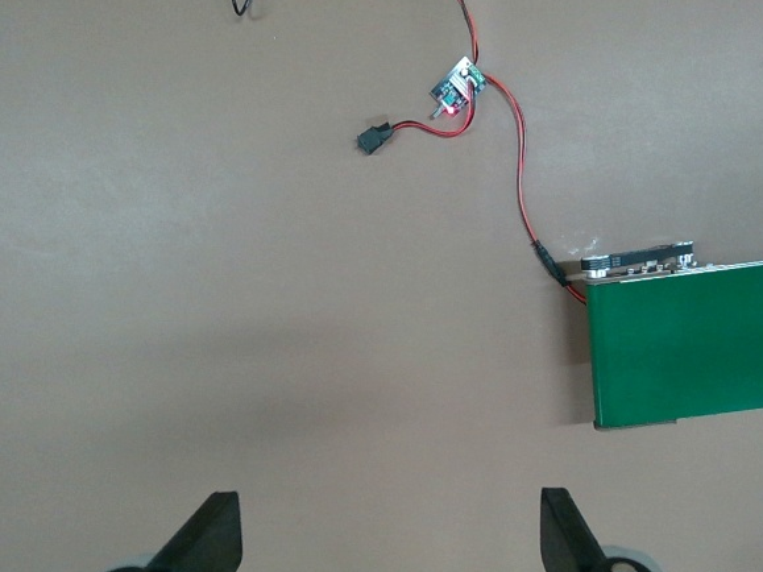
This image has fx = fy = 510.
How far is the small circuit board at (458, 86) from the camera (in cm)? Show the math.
Physical size ≈ 6.4 cm
Endpoints: (431, 114), (477, 69)
Apparent size = √((477 - 431)² + (114 - 69)²) = 64 px
Distance = focal length · physical size / apparent size = 510 · 6.4 / 64 = 51.0 cm
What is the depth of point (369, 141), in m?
0.529
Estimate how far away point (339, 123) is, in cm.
53.7
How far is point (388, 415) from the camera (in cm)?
59.1
